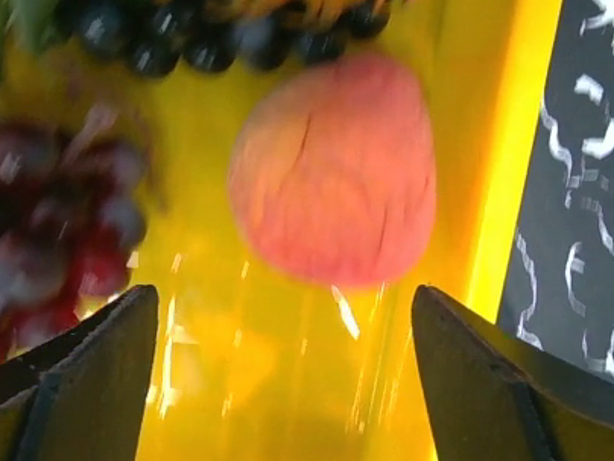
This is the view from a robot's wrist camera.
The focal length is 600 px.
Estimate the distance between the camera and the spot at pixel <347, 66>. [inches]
6.5 inches.

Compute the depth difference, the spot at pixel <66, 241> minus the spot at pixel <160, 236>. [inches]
-1.9 inches.

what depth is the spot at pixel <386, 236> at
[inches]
6.3 inches.

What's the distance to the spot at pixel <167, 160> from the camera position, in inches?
8.2 inches.

